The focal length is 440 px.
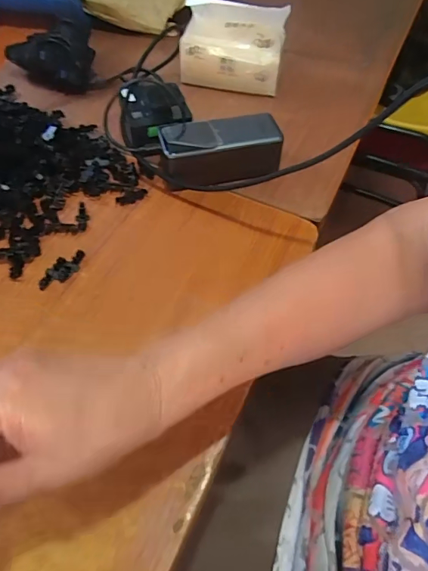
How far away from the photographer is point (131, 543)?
0.303 metres

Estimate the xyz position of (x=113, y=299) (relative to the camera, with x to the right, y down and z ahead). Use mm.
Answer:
(-90, 10, 399)

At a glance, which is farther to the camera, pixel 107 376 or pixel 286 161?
pixel 286 161

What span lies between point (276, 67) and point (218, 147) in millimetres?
193

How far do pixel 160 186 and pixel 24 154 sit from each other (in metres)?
0.146

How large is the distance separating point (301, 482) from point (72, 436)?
242mm

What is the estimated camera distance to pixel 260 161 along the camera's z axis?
460 millimetres

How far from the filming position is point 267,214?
0.449m

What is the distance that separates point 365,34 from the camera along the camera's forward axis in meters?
1.014

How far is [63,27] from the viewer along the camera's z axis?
0.521 m

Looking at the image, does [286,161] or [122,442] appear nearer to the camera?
[122,442]

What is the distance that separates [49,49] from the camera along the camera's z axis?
1.736 feet

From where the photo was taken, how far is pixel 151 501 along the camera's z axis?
31.4cm

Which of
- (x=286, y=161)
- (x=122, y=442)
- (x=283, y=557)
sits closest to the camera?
(x=122, y=442)

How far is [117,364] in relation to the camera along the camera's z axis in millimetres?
262

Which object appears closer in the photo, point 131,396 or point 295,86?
point 131,396

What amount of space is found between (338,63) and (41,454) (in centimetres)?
64.7

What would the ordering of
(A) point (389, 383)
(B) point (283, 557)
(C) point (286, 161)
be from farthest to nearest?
1. (C) point (286, 161)
2. (A) point (389, 383)
3. (B) point (283, 557)

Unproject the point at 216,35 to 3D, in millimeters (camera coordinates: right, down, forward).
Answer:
(3, -332, 536)

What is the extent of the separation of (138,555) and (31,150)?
0.378m

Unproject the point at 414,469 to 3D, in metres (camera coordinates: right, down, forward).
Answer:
(0.106, 0.095, 0.241)

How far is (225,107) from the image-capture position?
0.570 metres

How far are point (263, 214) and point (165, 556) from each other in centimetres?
29.6
